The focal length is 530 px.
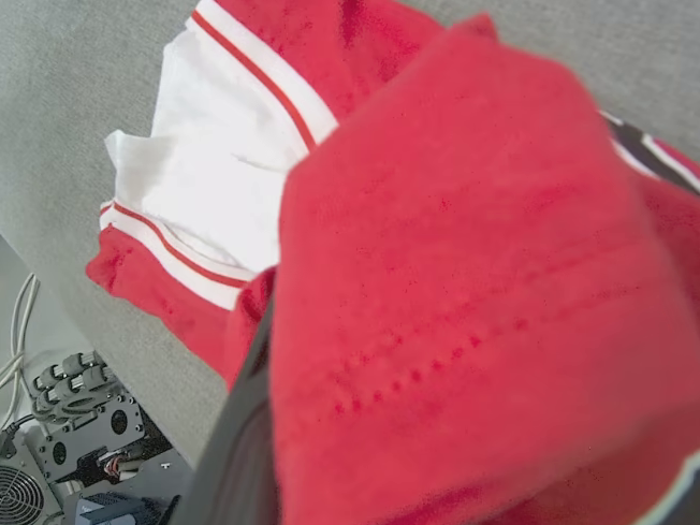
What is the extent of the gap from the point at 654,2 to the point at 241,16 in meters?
0.147

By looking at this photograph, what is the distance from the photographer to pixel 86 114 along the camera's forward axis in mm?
289

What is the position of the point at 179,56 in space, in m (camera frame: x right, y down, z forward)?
(-0.076, -0.092, 0.228)

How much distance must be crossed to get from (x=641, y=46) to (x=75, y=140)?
279 mm

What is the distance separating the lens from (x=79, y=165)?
0.946 feet

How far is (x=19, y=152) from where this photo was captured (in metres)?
0.323

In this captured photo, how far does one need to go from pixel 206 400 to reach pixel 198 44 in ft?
0.508

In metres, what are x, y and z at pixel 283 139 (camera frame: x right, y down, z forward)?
(-0.027, -0.050, 0.209)

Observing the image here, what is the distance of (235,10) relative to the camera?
0.214m

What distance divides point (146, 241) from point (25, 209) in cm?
13.1

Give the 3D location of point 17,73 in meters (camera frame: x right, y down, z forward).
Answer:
(-0.224, -0.128, 0.335)

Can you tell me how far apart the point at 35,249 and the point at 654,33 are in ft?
1.053

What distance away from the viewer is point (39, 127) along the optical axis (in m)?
0.314

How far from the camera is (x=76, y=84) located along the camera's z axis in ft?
0.978

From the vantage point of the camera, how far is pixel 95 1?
299mm

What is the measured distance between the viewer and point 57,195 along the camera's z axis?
0.297 m

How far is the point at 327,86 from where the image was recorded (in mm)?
200

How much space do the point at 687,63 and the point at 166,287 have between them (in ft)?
0.687
